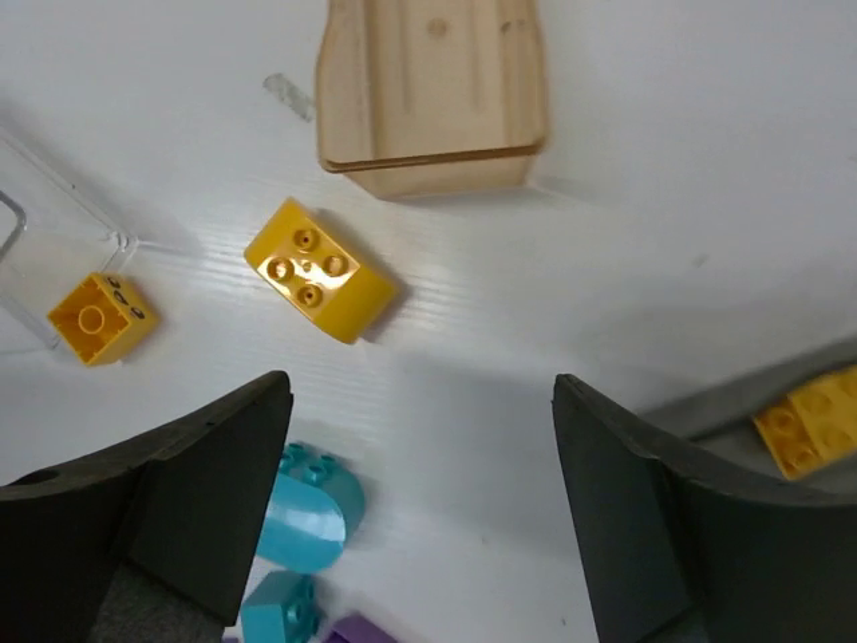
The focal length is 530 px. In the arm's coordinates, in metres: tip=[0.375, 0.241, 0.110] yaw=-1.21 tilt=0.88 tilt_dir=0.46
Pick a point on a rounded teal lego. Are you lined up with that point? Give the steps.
Rounded teal lego: pixel (316, 505)
Going straight down, the gripper lands at: (456, 360)
Error right in the picture ≈ -0.055 m
Error up in the picture ≈ -0.059 m
Picture right, in the arm's axes = (cos(yaw), sin(yaw)) = (cos(-1.21), sin(-1.21)) = (0.353, -0.936)
Picture up, in the arm's axes = (-sin(yaw), cos(yaw)) = (0.936, 0.353)
Move = error right * picture right + error up * picture up = -0.055 * (0.353, -0.936) + (-0.059) * (0.936, 0.353) = (-0.075, 0.031) m
New position = tip + move = (0.375, 0.241) + (-0.075, 0.031) = (0.300, 0.272) m
Length of the move = sqrt((-0.075)^2 + 0.031^2) = 0.081 m
Lined up (within 0.02 m)? 0.081 >= 0.02, so no
